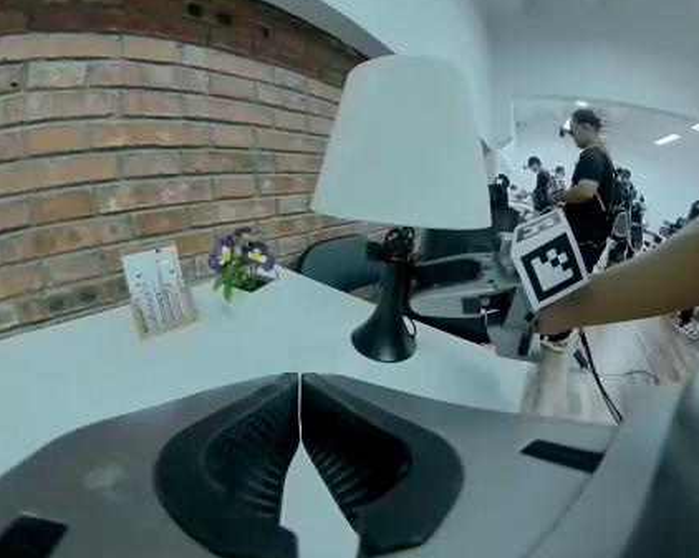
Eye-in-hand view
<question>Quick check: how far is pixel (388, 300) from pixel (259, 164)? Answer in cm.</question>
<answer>Roughly 45.2 cm in a straight line.</answer>
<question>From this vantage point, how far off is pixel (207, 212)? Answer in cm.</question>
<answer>It's 47.4 cm away.</answer>
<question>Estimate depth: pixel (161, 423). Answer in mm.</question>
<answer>Estimated at 57 mm.</answer>
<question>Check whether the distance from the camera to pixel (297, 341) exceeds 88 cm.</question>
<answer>no</answer>
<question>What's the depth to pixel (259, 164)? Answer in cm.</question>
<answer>Pixel (259, 164) sits about 54.4 cm away.</answer>
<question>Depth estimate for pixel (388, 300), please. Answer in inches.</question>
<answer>Maybe 14.0 in.</answer>
